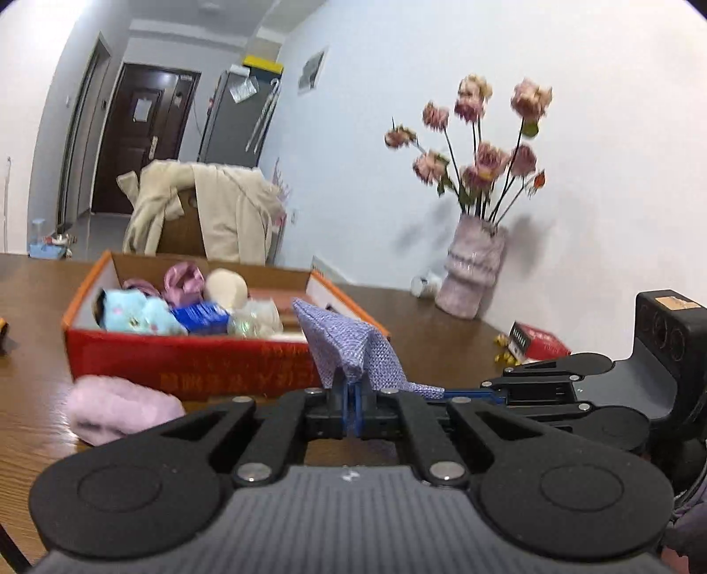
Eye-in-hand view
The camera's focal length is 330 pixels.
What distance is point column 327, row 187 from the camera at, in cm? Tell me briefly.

Estimated at 160.6 centimetres.

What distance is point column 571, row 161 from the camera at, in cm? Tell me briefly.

Maybe 59.7 centimetres.

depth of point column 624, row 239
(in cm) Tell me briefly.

Its depth is about 49.9 centimetres.

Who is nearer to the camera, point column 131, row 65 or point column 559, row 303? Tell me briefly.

Point column 559, row 303, it seems.

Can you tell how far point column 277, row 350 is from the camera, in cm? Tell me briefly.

28.8 centimetres from the camera.

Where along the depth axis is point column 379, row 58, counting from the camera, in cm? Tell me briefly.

Roughly 127.4 centimetres from the viewpoint.

